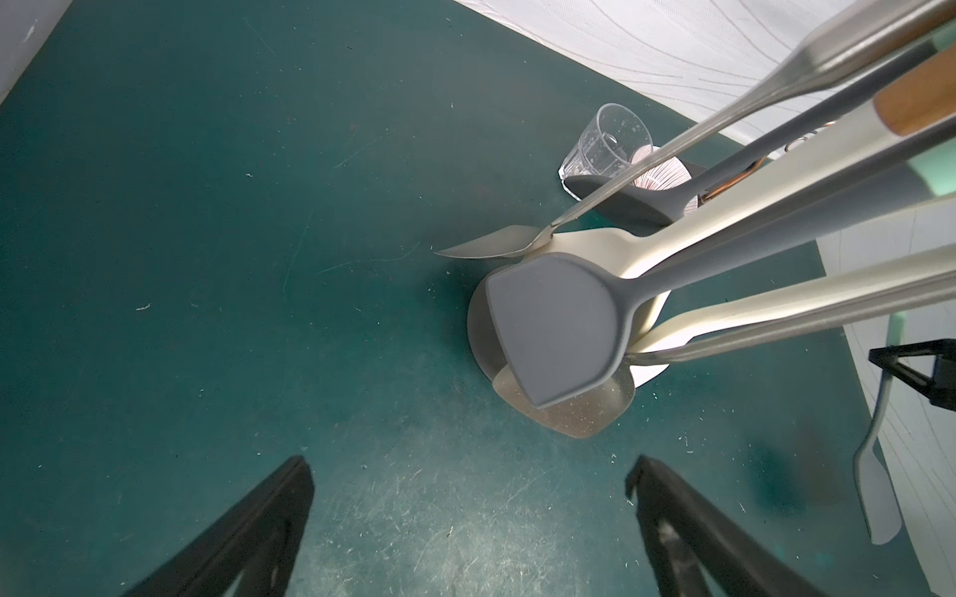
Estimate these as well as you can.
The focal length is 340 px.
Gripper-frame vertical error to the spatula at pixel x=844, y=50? up: 10.4 cm
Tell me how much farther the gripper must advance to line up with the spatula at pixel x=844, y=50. 7.0 cm
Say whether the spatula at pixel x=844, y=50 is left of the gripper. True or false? false
